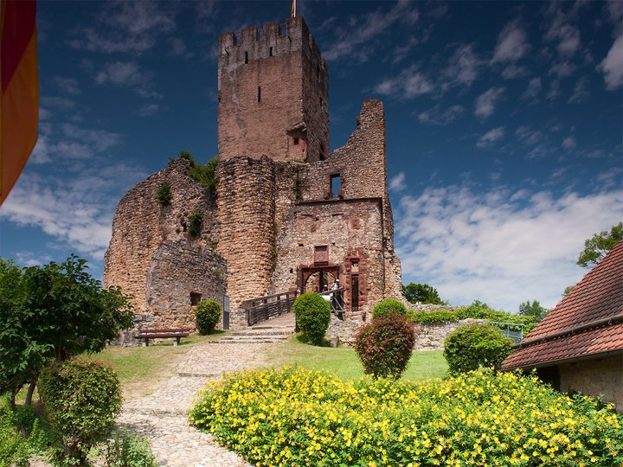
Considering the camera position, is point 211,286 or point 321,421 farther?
point 211,286

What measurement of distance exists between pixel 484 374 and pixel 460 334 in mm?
1910

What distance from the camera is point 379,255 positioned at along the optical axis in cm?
2603

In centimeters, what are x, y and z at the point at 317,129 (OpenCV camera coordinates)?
(36, -674, 3462)

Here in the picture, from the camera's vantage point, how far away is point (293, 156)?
32469mm

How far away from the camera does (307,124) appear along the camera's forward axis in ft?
108

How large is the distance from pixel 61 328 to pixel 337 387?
16.9 feet

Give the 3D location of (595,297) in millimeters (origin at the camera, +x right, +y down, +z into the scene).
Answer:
(5175, 1174, 9750)

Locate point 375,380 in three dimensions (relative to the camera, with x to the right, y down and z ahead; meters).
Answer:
(1.45, 3.31, 12.08)

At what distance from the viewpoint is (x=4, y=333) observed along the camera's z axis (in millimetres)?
8656

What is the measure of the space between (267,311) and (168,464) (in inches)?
620

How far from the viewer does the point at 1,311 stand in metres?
8.98

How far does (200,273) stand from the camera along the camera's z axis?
2444cm

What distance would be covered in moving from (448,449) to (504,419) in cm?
91

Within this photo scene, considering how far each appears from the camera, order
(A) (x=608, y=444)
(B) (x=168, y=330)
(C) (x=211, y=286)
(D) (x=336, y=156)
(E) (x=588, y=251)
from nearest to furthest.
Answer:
1. (A) (x=608, y=444)
2. (B) (x=168, y=330)
3. (C) (x=211, y=286)
4. (D) (x=336, y=156)
5. (E) (x=588, y=251)

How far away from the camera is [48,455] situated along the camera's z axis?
25.1 ft

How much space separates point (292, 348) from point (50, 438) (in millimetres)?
9390

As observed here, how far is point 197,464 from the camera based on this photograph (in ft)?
26.5

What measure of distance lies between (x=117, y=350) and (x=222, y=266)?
385 inches

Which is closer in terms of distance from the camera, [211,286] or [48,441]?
[48,441]

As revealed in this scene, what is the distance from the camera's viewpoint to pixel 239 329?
21.6m

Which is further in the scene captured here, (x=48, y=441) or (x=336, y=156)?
(x=336, y=156)

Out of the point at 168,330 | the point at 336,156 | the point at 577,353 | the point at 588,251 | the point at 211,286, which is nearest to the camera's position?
the point at 577,353
